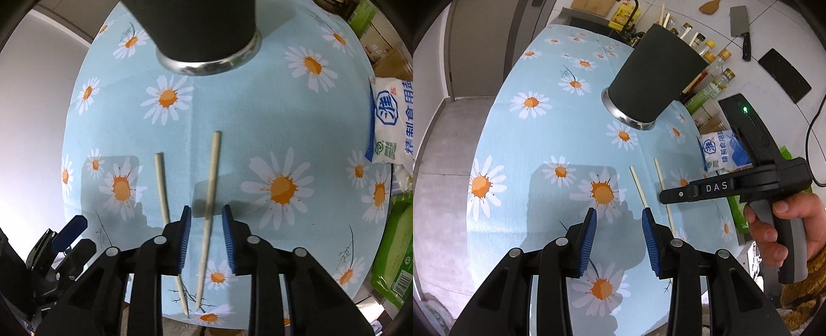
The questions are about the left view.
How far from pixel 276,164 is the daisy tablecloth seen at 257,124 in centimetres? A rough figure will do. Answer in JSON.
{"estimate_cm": 4}

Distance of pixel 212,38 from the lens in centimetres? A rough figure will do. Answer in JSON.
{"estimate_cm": 9}

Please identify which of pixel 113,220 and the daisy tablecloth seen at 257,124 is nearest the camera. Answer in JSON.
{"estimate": "daisy tablecloth seen at 257,124"}

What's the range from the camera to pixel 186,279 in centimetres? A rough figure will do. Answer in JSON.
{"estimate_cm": 14}

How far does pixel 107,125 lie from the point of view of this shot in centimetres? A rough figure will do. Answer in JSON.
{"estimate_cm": 16}

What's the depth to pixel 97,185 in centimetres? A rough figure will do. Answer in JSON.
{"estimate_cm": 16}

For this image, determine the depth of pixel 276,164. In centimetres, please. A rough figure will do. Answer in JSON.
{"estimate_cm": 12}

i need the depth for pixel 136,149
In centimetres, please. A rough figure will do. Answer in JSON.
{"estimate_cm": 15}

